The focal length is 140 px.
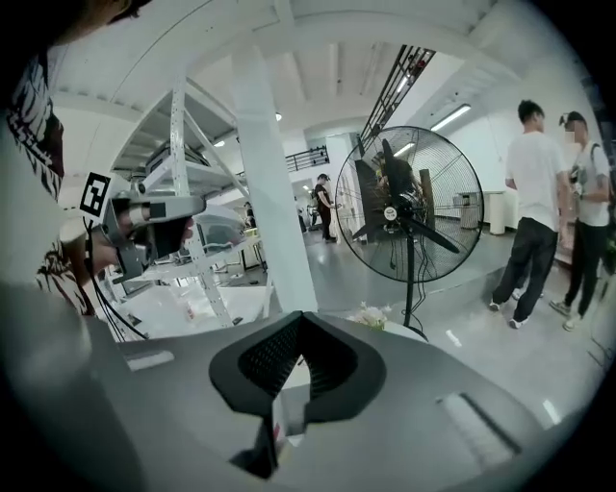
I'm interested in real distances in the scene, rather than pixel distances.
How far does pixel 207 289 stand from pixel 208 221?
0.305 m

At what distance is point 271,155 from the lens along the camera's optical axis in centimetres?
76.6

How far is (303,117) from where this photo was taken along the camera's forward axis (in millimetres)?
4703

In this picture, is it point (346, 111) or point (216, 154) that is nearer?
point (216, 154)

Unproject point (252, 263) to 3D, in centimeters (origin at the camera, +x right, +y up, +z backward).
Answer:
(-109.6, -41.2, -283.9)

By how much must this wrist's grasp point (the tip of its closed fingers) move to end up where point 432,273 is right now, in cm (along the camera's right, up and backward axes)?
(63.0, -9.5, -47.5)

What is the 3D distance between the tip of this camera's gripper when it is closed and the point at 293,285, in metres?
0.876

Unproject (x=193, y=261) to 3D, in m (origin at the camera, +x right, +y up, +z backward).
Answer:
(-0.407, -0.066, -0.448)

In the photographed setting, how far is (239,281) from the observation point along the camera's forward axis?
2.185 meters

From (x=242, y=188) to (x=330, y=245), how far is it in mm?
2617

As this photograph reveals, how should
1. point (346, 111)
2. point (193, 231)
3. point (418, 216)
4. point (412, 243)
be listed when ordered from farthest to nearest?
1. point (346, 111)
2. point (412, 243)
3. point (418, 216)
4. point (193, 231)

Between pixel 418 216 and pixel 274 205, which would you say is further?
pixel 274 205

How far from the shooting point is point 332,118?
4830 mm

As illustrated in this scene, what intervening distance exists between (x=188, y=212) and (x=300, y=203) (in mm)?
5773

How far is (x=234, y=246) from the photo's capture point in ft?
2.300

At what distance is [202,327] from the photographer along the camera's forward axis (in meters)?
0.656

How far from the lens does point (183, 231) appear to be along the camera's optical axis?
0.190m

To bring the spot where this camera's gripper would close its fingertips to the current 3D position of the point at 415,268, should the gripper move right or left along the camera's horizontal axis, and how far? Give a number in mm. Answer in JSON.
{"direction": "right", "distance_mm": 620}

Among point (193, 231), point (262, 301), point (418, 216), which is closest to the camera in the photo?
point (193, 231)

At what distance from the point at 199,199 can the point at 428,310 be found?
1.442 metres

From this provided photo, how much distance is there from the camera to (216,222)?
623 millimetres

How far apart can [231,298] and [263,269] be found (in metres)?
1.588

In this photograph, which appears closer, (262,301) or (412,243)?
(412,243)

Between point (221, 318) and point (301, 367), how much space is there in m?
0.367

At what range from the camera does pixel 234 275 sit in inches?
97.20

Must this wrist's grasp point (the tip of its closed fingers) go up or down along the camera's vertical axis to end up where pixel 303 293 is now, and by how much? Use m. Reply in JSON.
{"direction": "down", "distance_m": 0.297}

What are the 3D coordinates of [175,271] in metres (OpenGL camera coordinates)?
(-0.542, -0.116, -0.478)
